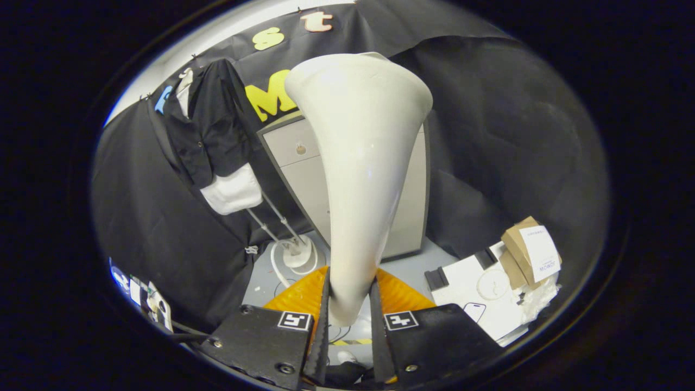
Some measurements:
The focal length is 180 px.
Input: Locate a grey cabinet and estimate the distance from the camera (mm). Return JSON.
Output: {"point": [296, 157], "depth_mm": 506}
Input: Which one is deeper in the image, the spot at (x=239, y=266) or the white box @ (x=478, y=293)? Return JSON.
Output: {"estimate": "spot at (x=239, y=266)"}
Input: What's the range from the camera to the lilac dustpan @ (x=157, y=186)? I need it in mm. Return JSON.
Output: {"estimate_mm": null}
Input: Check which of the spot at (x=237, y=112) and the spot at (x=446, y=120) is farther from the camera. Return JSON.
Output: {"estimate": "spot at (x=446, y=120)"}
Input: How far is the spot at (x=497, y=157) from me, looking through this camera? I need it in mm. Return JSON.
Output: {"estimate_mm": 427}
